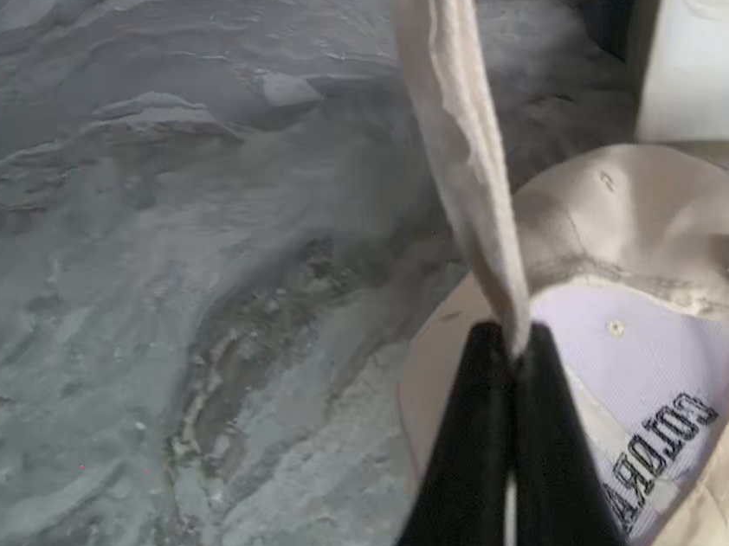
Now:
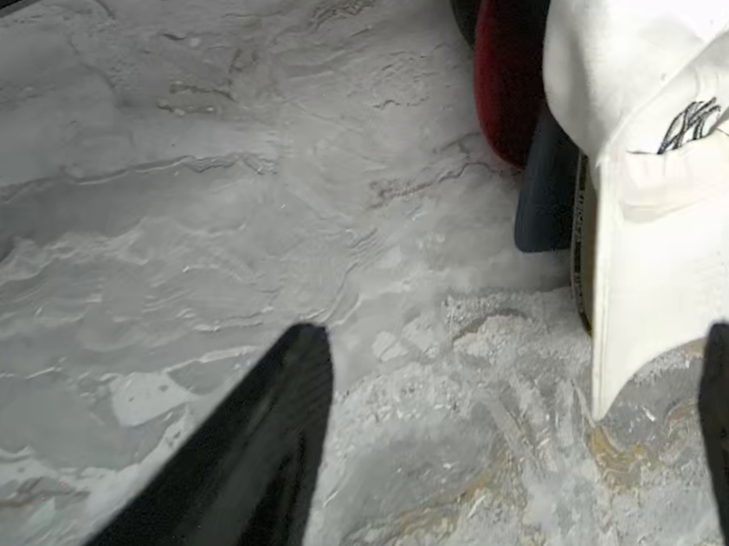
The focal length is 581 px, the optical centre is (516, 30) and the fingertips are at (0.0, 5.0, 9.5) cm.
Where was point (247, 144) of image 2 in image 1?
out of view
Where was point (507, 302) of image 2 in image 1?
[564, 91]
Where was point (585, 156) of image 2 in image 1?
out of view
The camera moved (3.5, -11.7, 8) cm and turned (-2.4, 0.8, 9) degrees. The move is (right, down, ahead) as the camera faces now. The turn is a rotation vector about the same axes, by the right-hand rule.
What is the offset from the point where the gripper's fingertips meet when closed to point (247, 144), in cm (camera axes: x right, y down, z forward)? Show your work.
Match in image 1: out of view, so can't triangulate
Depth ~ 32.0 cm
Right of the camera ~ -14.8 cm
Down from the camera ~ 5.9 cm
Offset = (right, down, depth) - fingertips = (-14.8, 5.9, 32.0) - (0.0, 5.0, 9.5) = (-14.8, 0.9, 22.5) cm
Would the fingertips close on that exact spot? no
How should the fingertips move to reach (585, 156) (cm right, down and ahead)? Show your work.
Match in image 1: out of view, so can't triangulate
Depth ~ 23.7 cm
Right of the camera ~ 2.8 cm
Down from the camera ~ 4.8 cm
Offset = (right, down, depth) - fingertips = (2.8, 4.8, 23.7) - (0.0, 5.0, 9.5) = (2.8, -0.2, 14.2) cm
Would the fingertips close on that exact spot? no
